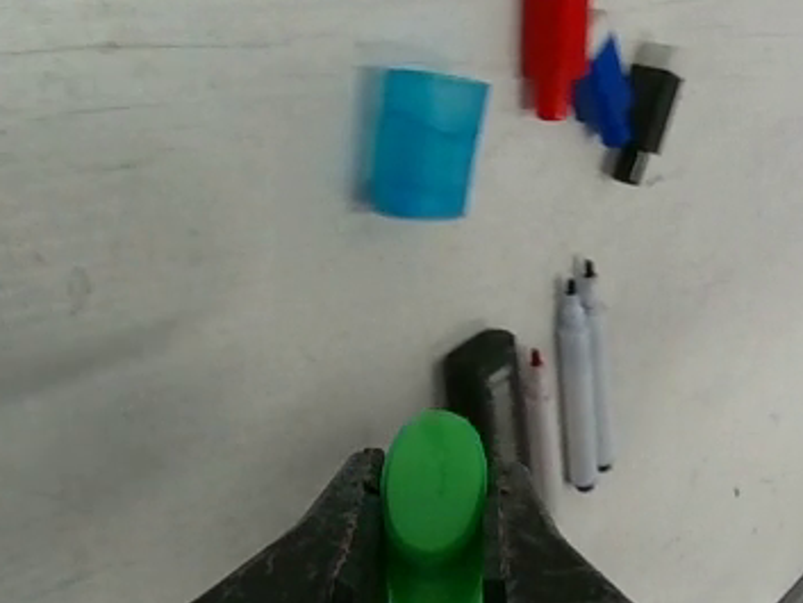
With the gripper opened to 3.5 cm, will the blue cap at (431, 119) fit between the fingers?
Yes
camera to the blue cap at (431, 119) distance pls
0.187 m
